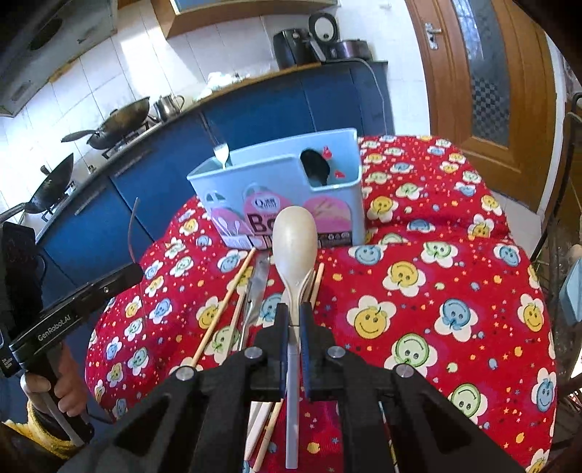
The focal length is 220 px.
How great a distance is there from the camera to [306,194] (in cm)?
20.2

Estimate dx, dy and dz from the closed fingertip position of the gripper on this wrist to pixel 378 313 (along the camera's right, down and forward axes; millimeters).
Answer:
(69, 12, 38)

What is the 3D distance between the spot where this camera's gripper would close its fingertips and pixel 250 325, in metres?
0.081

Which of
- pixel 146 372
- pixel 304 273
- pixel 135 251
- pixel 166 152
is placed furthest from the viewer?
pixel 135 251

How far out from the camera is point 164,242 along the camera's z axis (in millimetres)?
385

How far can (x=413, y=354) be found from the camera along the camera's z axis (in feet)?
0.437

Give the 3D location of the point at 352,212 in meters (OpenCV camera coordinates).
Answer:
(0.058, -0.039, 0.208)

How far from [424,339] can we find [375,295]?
0.191 ft

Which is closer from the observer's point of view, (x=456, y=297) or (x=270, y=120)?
(x=456, y=297)

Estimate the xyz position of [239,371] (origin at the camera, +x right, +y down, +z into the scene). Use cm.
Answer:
(-1.8, 4.0, 6.7)

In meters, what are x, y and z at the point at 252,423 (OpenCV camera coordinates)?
(-0.029, 0.125, 0.127)

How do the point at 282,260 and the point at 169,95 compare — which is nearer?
the point at 282,260

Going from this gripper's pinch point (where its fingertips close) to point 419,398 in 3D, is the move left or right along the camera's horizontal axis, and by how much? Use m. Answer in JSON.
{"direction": "right", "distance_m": 0.040}

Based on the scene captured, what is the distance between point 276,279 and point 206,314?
0.286 ft

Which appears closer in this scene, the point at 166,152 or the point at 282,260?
the point at 282,260

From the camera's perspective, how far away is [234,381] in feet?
0.203

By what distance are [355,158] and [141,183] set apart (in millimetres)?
705

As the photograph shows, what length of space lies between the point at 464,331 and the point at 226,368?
0.555 ft

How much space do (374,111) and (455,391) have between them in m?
1.476

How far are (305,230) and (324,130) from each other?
104.4 cm

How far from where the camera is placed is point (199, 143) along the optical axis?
67.0cm

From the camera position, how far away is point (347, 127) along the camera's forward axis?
105.8 cm

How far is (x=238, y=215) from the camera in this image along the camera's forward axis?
9.55 inches

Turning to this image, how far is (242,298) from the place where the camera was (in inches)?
8.57

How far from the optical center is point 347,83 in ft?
2.997

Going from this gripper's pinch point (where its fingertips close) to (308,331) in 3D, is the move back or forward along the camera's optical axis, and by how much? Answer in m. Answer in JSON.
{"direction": "back", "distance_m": 0.037}

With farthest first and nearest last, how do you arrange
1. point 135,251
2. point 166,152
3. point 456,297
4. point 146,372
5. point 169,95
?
point 169,95
point 135,251
point 166,152
point 146,372
point 456,297
